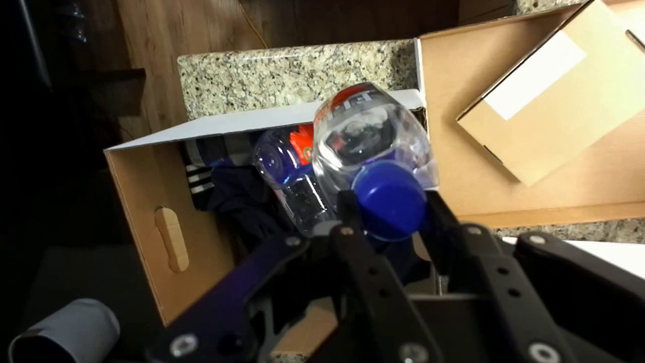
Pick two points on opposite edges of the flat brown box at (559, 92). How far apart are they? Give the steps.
Actual size ≈ 16.6 cm
Opposite edges: (526, 55), (600, 138)
Size in pixels = √((600 − 526)² + (138 − 55)²) = 111 px
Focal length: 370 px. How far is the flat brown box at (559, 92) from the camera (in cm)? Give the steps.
Depth = focal length × actual size / size in pixels = 370 × 16.6 / 111 = 55.3 cm
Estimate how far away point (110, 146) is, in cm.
176.3
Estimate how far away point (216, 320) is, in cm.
8.7
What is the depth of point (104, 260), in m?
1.98
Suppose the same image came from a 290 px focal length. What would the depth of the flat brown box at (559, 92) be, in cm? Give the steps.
Depth = focal length × actual size / size in pixels = 290 × 16.6 / 111 = 43.4 cm
